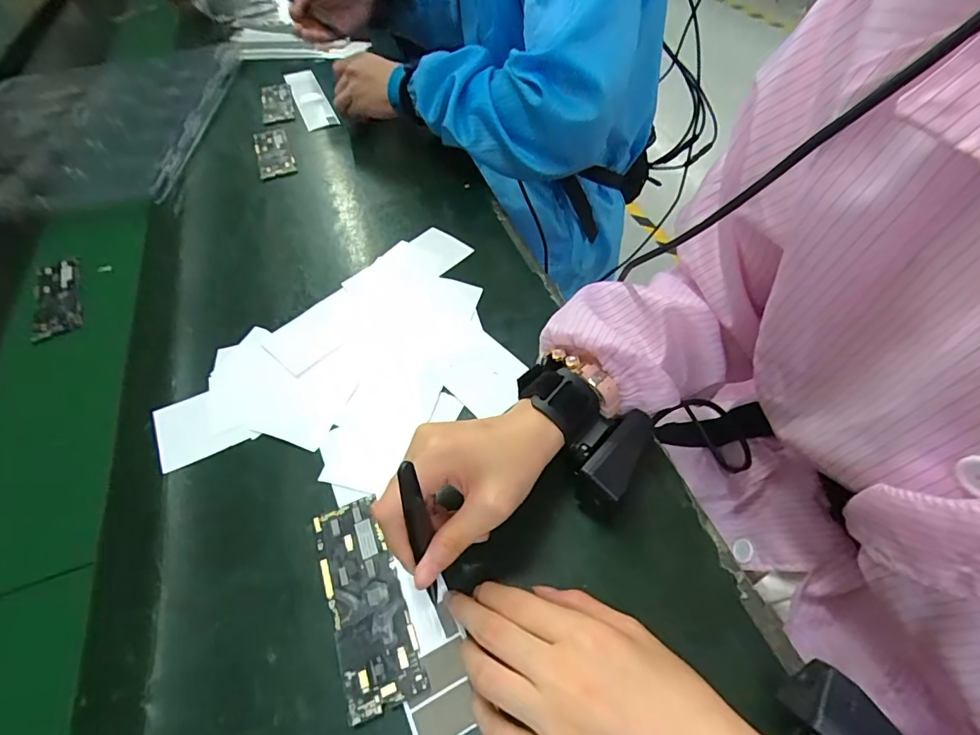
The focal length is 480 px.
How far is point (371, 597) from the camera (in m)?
0.296
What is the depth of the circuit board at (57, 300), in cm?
49.5
